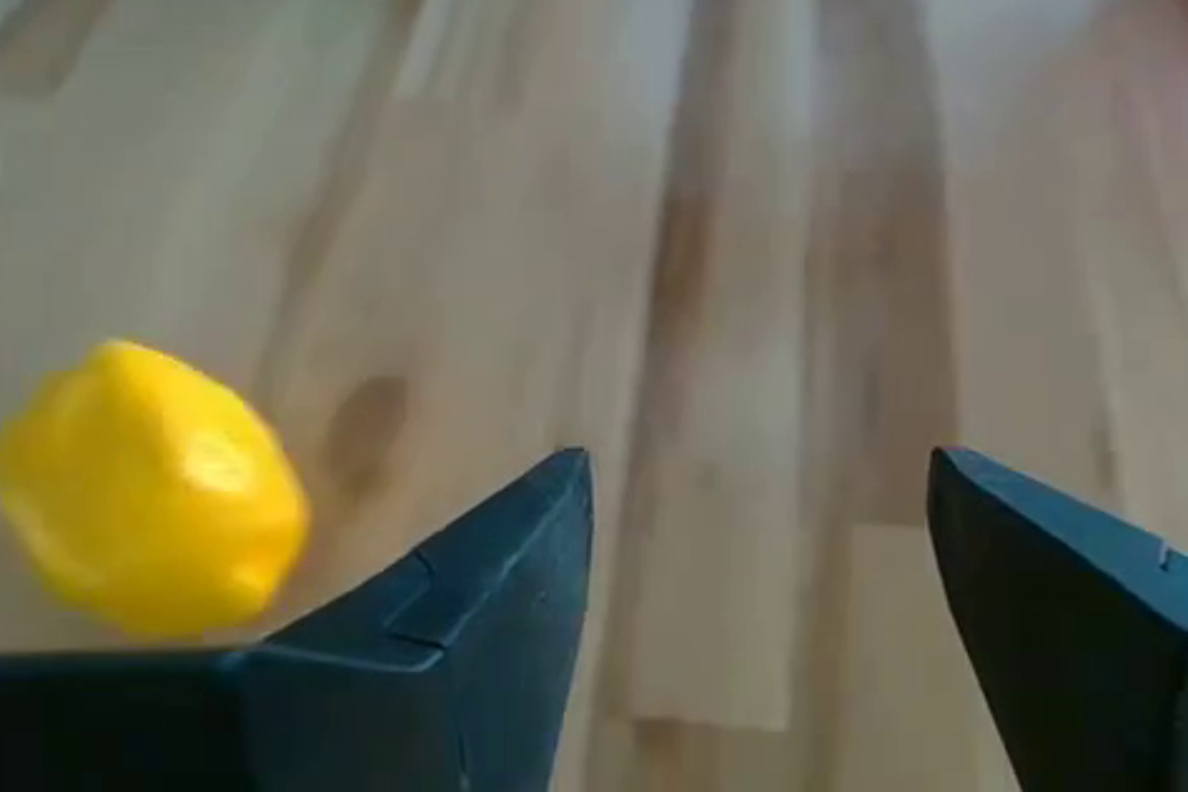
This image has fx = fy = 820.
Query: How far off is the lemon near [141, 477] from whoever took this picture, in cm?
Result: 14.5
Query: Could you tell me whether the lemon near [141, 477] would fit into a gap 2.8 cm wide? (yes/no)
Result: no
